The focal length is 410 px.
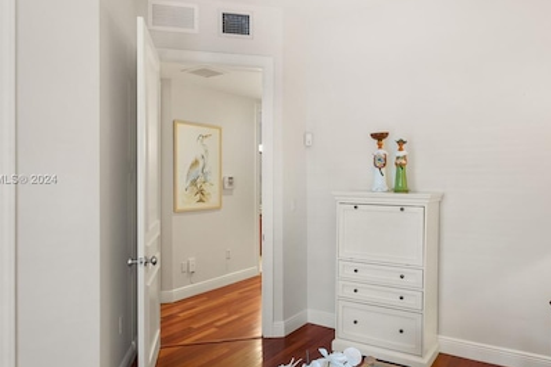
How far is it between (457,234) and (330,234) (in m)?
1.07

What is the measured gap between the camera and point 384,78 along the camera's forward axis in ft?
10.3

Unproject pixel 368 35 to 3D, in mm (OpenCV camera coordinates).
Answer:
(755, -1185, 3204)

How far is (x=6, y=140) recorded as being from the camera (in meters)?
1.82

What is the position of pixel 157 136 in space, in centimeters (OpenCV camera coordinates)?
(-76, -31, 281)

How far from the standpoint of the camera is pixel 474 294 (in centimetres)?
277

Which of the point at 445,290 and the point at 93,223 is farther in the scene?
the point at 445,290

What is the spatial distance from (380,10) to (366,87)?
0.61 m

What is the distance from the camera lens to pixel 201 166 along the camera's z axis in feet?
15.7

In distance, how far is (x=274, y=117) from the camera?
3344 mm

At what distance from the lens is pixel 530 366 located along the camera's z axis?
8.36ft

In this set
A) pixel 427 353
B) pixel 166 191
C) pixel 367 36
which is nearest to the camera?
pixel 427 353

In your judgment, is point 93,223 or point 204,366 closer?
point 93,223

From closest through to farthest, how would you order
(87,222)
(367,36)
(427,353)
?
(87,222) → (427,353) → (367,36)

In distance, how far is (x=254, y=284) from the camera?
16.7ft

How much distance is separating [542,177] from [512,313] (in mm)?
937

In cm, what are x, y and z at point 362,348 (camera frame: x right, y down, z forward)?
(62, 116, 285)

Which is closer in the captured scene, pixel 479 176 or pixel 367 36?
pixel 479 176

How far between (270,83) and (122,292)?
1861 mm

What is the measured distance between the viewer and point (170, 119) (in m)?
4.46

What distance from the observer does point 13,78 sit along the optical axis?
1831mm

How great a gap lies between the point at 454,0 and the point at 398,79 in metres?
0.67

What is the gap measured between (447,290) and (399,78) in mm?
1631
